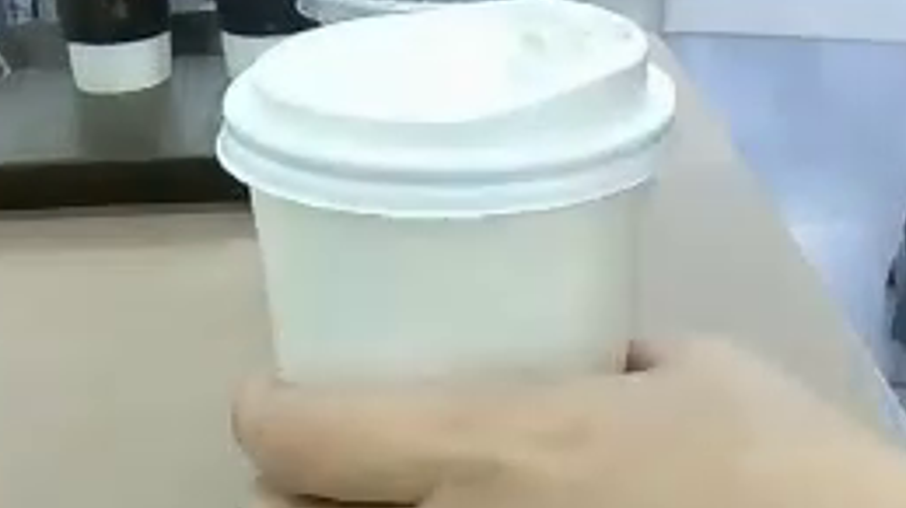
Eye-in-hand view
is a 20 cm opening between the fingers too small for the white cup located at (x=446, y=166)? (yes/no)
no
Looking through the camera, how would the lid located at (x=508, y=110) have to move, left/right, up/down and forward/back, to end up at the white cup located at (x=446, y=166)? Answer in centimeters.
left 1.1, then down 1.0, then back 0.2
